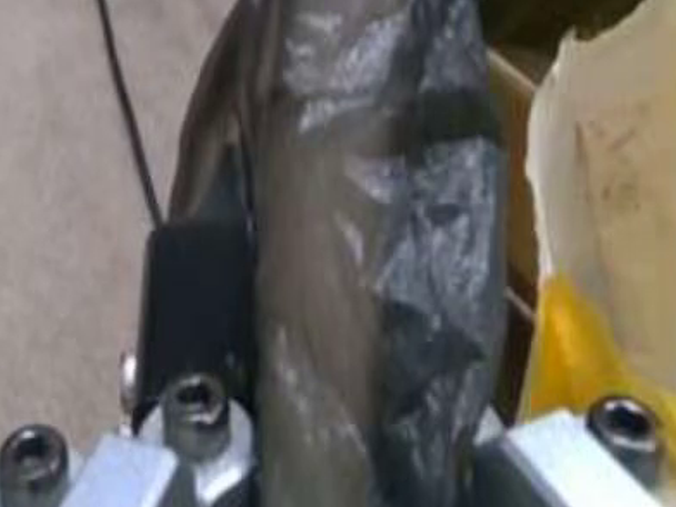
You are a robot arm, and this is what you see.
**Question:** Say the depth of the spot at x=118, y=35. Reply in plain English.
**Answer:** The spot at x=118, y=35 appears at a camera distance of 27.4 inches.

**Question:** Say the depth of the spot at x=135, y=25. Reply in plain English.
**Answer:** The spot at x=135, y=25 appears at a camera distance of 28.1 inches.

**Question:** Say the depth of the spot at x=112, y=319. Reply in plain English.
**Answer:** The spot at x=112, y=319 appears at a camera distance of 21.7 inches.

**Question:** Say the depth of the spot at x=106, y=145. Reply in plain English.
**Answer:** The spot at x=106, y=145 appears at a camera distance of 25.1 inches.

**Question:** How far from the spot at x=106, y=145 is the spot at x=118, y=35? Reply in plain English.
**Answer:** As the crow flies, the spot at x=118, y=35 to the spot at x=106, y=145 is 3.8 inches.

